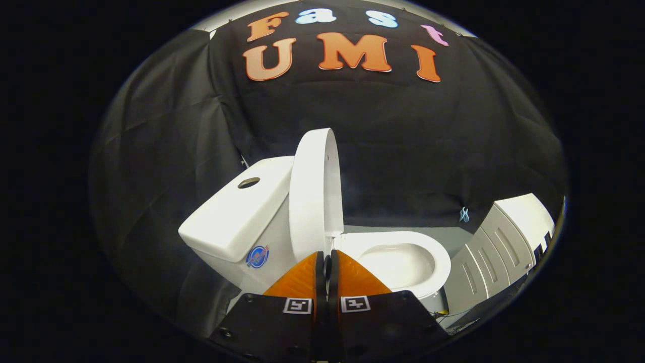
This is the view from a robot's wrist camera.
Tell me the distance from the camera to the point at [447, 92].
Around 62 centimetres.
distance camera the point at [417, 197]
About 105 centimetres from the camera.
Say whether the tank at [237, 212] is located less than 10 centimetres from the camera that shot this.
no
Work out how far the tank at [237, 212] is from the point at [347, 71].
Just about 88 centimetres.
